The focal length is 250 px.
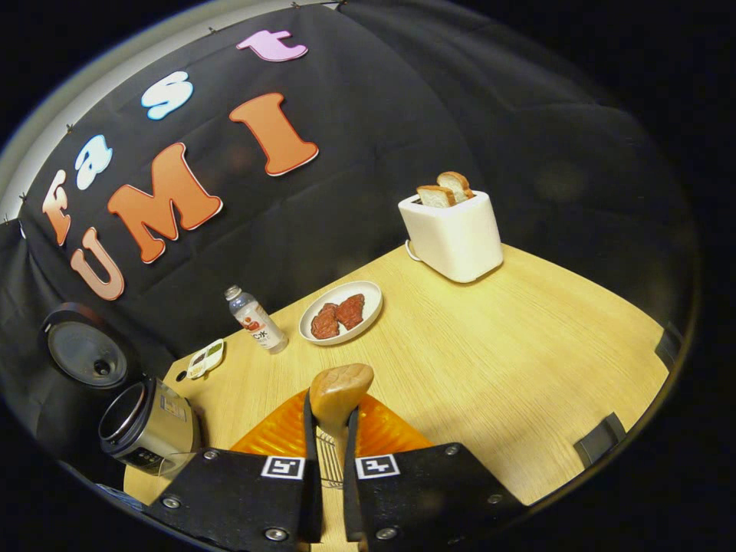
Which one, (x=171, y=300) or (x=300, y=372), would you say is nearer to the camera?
(x=300, y=372)

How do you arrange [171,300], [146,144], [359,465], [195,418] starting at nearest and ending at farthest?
[359,465] < [195,418] < [146,144] < [171,300]

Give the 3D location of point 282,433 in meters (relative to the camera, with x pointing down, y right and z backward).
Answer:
(0.076, -0.033, -0.079)

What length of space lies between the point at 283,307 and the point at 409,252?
1.455 ft

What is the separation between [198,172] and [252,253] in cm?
33.1

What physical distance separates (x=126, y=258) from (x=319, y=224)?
69.8cm

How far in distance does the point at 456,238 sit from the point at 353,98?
0.57 m

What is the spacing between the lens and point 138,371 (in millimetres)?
299

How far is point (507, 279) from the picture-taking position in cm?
41.0

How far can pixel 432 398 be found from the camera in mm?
274

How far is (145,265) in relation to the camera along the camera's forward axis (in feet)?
1.83

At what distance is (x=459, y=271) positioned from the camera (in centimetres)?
41.8

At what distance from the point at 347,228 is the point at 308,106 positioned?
0.45m

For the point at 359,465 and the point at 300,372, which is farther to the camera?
the point at 300,372

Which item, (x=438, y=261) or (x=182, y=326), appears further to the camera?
(x=182, y=326)

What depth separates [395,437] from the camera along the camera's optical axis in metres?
0.08

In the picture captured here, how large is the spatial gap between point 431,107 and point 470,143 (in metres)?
0.18

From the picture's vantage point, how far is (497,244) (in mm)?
411

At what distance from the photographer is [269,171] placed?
582 mm

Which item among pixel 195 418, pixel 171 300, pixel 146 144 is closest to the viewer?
pixel 195 418

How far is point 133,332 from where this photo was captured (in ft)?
2.08

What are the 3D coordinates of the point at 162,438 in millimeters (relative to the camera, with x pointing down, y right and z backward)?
(298, -307, -193)

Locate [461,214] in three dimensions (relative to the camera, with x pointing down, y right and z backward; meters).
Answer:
(-0.112, 0.154, -0.366)
